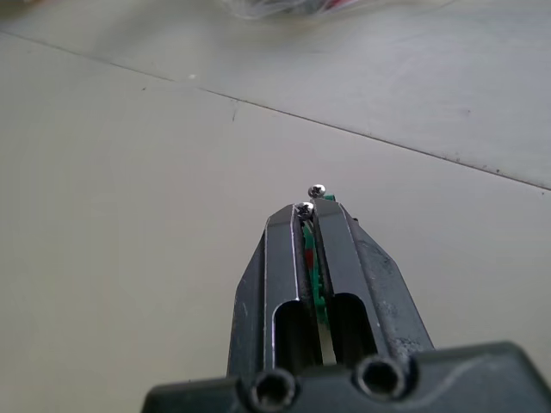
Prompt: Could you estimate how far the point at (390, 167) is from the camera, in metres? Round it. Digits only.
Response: 0.14

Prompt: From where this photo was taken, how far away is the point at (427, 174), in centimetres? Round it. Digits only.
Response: 13

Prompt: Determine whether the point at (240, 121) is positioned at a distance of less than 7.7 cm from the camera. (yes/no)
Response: No

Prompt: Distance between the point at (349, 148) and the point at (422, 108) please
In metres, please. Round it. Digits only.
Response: 0.04

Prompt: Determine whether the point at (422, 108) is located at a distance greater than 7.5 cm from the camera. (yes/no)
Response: Yes

